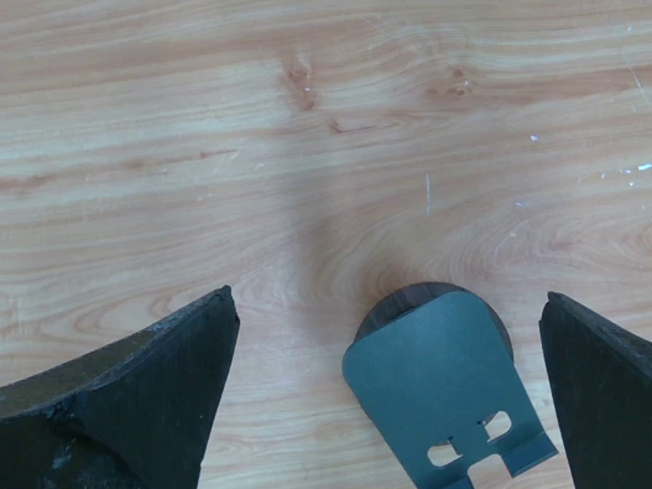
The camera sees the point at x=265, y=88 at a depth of 31.1 centimetres.
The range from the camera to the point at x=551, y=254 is 30.1 centimetres.
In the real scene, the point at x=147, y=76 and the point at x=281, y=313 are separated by 15.4 centimetres, point to point.
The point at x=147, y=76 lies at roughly 31.5 centimetres from the camera.
